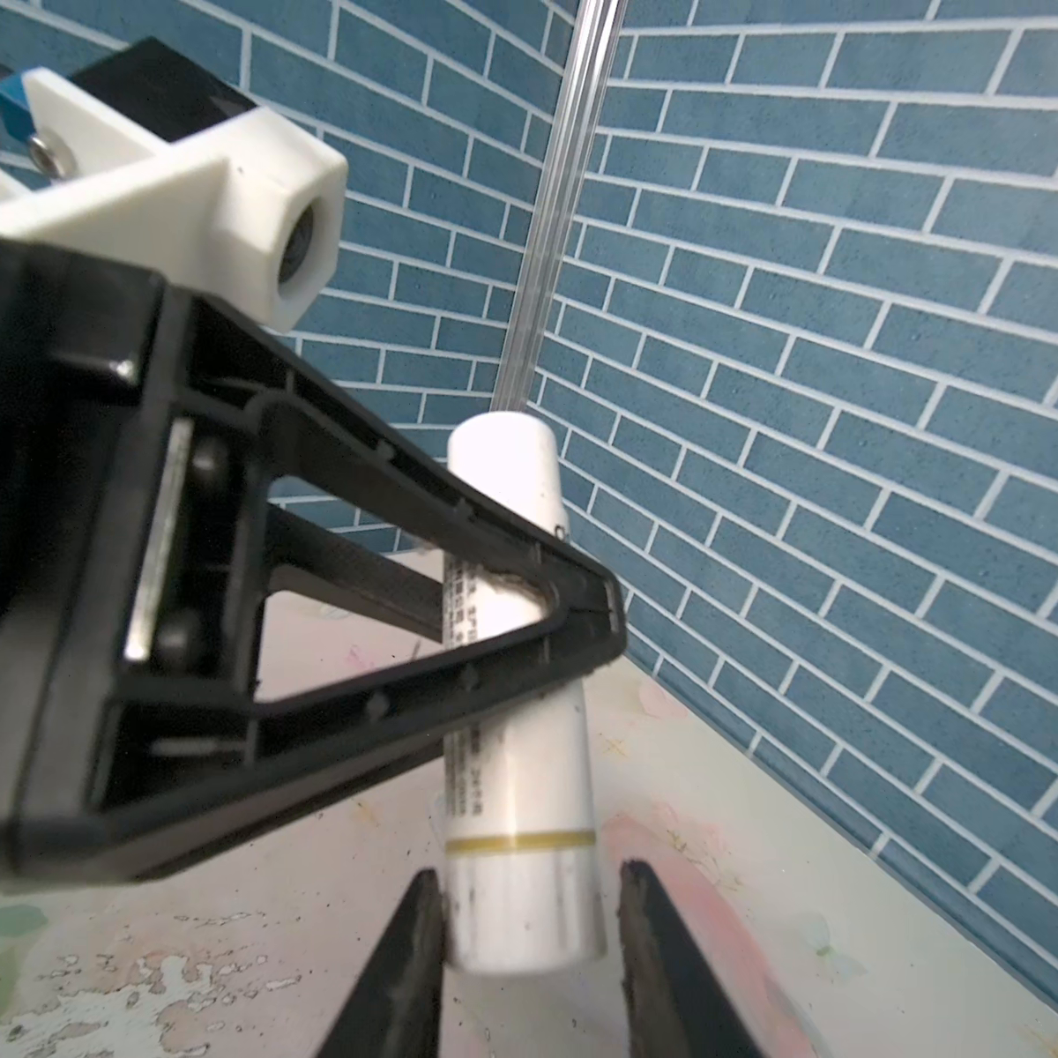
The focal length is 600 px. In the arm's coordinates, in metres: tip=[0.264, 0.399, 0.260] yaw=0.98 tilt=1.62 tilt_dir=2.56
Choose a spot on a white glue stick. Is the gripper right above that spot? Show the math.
White glue stick: pixel (524, 761)
Where the gripper would land: (518, 895)
Gap right in the picture ~ -0.004 m
Gap up in the picture ~ 0.006 m
Picture right, in the arm's axes = (cos(yaw), sin(yaw)) = (cos(0.98), sin(0.98)) = (0.557, 0.830)
Picture up, in the arm's axes = (-sin(yaw), cos(yaw)) = (-0.830, 0.557)
Move = gap right * picture right + gap up * picture up = -0.004 * (0.557, 0.830) + 0.006 * (-0.830, 0.557) = (-0.007, 0.000) m
Goal = tip + move = (0.264, 0.399) + (-0.007, 0.000) = (0.257, 0.399) m
Distance to move = sqrt((-0.007)**2 + 0.000**2) = 0.007 m
Lined up (within 0.02 m)? 0.007 < 0.02, so yes
